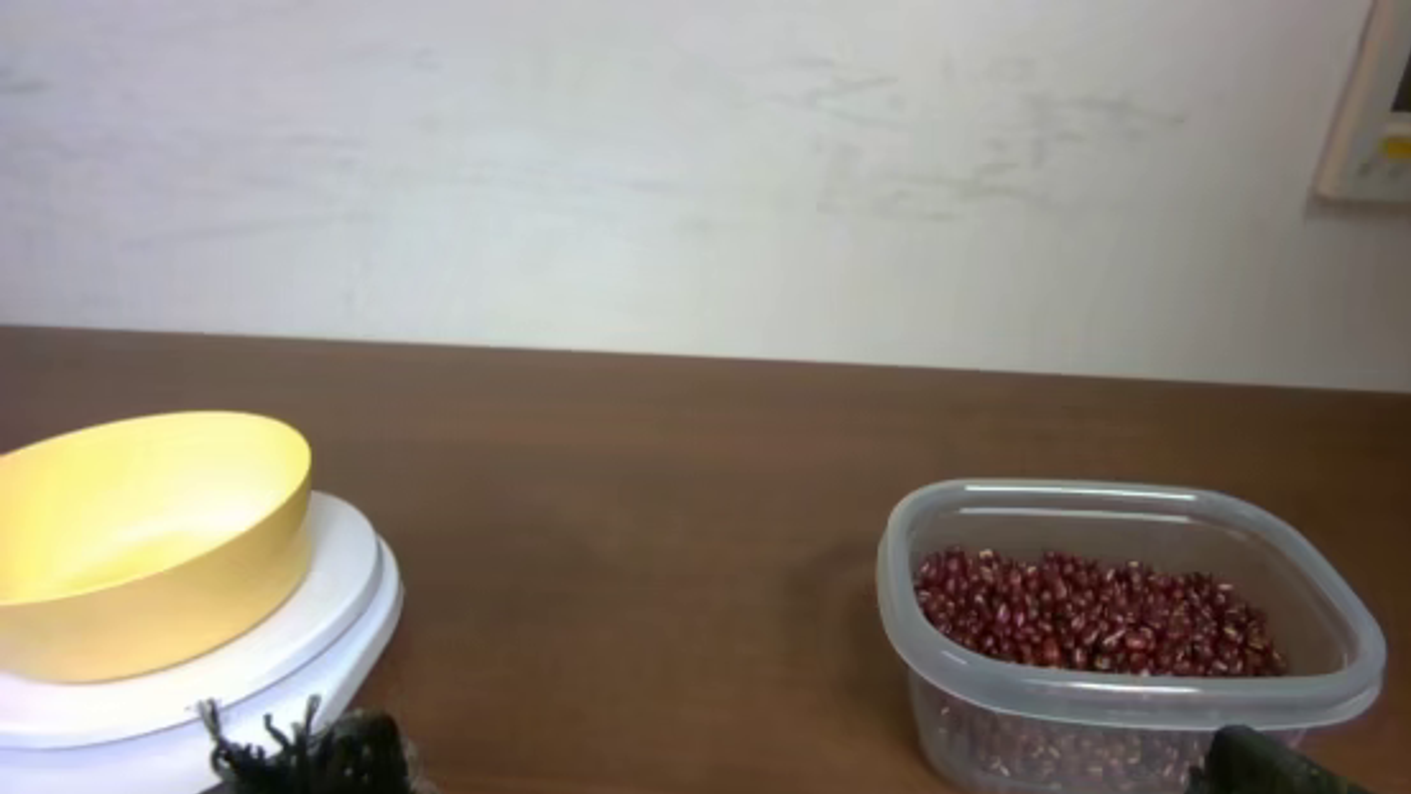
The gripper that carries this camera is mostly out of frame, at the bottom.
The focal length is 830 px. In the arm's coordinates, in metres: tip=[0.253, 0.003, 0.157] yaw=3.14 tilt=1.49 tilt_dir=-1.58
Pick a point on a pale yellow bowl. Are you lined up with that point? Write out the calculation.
Pale yellow bowl: at (200, 481)
Where the gripper would land, going straight down: below the picture
Error right in the picture ≈ -0.248 m
Error up in the picture ≈ 0.225 m
Picture right, in the arm's axes = (cos(yaw), sin(yaw)) = (cos(3.14), sin(3.14)) = (-1.000, 0.002)
Picture up, in the arm's axes = (-sin(yaw), cos(yaw)) = (-0.002, -1.000)
Move = error right * picture right + error up * picture up = -0.248 * (-1.000, 0.002) + 0.225 * (-0.002, -1.000) = (0.248, -0.225) m
New position = tip + move = (0.253, 0.003) + (0.248, -0.225) = (0.501, -0.222) m
Length of the move = sqrt(0.248^2 + (-0.225)^2) = 0.335 m
Lined up (within 0.02 m)? 0.335 >= 0.02, so no
